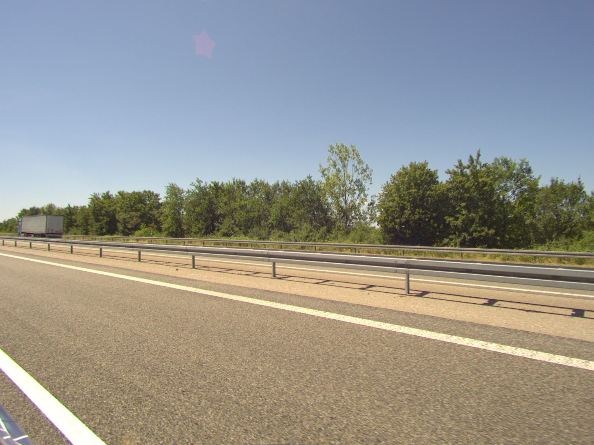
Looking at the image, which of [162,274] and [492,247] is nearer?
[162,274]

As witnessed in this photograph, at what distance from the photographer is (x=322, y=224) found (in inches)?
1442

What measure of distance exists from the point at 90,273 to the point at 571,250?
89.2 ft

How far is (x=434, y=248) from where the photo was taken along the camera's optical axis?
98.2 ft

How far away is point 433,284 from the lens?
981 cm

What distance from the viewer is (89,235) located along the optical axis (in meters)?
69.9

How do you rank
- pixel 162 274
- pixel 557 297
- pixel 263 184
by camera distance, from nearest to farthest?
pixel 557 297
pixel 162 274
pixel 263 184

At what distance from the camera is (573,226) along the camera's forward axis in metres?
25.2

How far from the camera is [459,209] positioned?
2787 cm

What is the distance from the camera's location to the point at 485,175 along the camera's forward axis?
28798mm

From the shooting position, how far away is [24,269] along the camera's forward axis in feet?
43.4

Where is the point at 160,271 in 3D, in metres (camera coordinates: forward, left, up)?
(12.40, 4.64, -1.61)

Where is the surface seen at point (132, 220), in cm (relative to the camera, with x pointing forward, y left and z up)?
(6157, 2772, 37)

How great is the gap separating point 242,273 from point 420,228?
21.2m

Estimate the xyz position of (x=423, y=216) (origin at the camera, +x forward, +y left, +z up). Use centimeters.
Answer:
(2979, -1002, 47)

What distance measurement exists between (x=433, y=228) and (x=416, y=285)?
21092mm

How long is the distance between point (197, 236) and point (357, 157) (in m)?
23.4

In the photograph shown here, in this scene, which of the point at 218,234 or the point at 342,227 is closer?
the point at 342,227

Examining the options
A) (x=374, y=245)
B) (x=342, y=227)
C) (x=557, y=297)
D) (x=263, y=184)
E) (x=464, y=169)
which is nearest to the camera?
(x=557, y=297)

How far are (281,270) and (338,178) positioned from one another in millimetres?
25016

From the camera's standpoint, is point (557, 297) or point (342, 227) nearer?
point (557, 297)

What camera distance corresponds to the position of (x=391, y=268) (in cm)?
793

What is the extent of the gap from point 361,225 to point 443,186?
8.15 metres
